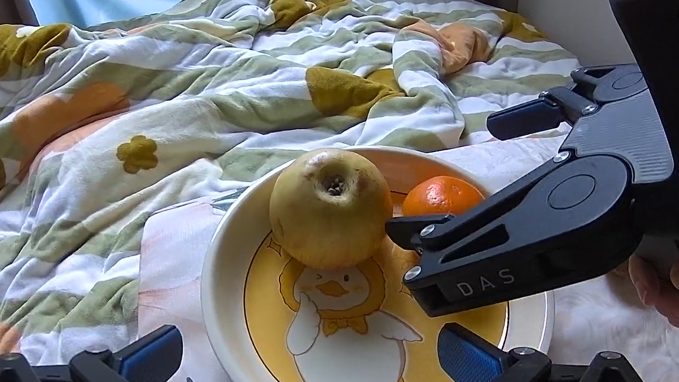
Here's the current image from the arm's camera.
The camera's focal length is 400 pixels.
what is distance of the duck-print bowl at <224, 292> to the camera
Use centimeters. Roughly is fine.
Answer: That's 21 centimeters.
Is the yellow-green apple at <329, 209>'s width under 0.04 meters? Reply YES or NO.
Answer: NO
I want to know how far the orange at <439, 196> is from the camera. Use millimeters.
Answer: About 215 millimeters from the camera.
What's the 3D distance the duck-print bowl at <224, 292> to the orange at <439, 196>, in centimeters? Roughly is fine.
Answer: I'd say 13 centimeters.
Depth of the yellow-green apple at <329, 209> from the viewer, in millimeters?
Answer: That's 201 millimeters.
